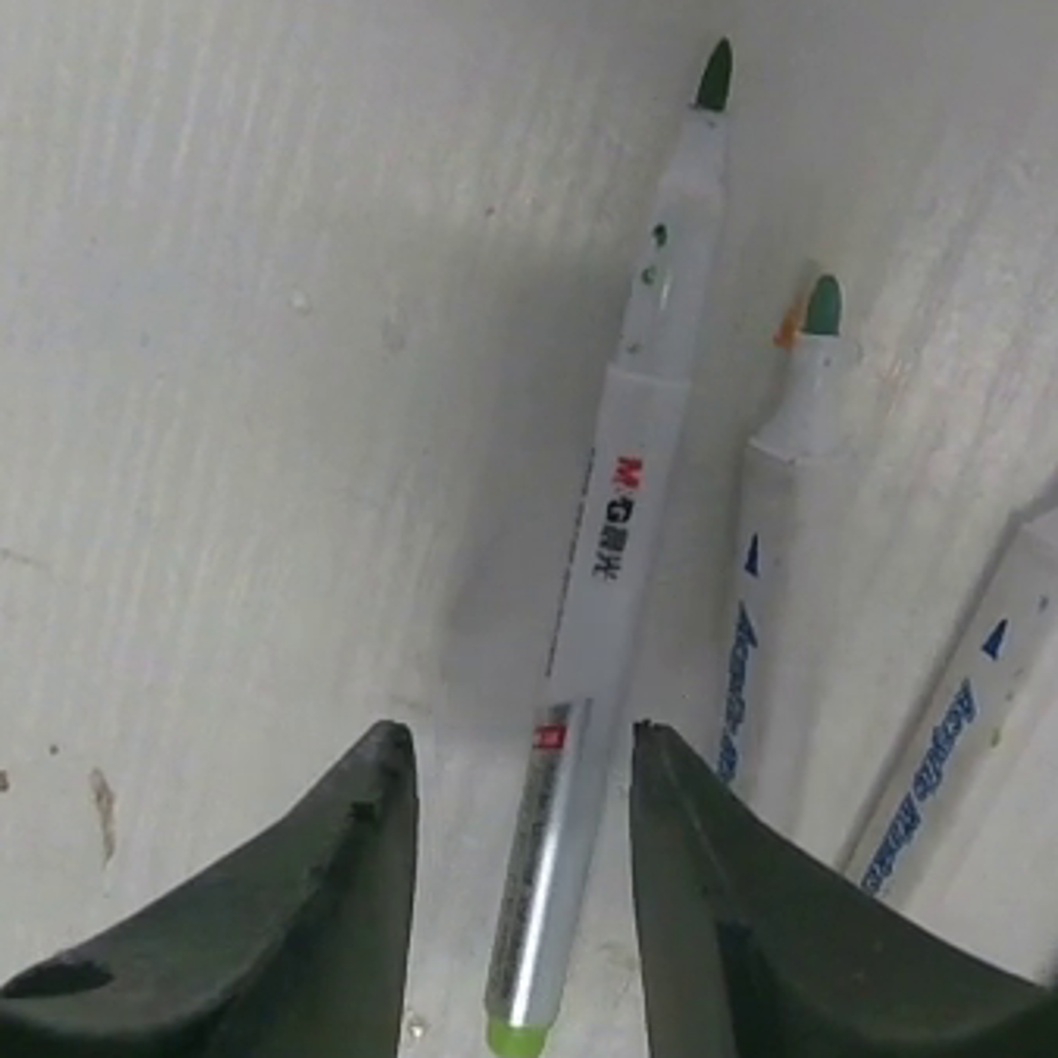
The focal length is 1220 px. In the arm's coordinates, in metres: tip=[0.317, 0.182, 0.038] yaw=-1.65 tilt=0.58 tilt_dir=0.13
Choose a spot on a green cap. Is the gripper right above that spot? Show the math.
Green cap: at (514, 1043)
Going straight down, the gripper lands at: (542, 701)
Gap right in the picture: about -0.003 m
Gap up in the picture: about -0.052 m
Picture right, in the arm's axes = (cos(yaw), sin(yaw)) = (cos(-1.65), sin(-1.65)) = (-0.079, -0.997)
Picture up, in the arm's axes = (-sin(yaw), cos(yaw)) = (0.997, -0.079)
Move = gap right * picture right + gap up * picture up = -0.003 * (-0.079, -0.997) + (-0.052) * (0.997, -0.079) = (-0.052, 0.007) m
New position = tip + move = (0.317, 0.182) + (-0.052, 0.007) = (0.265, 0.189) m
Length of the move = sqrt((-0.052)^2 + 0.007^2) = 0.052 m
Lined up (within 0.02 m)? 0.052 >= 0.02, so no
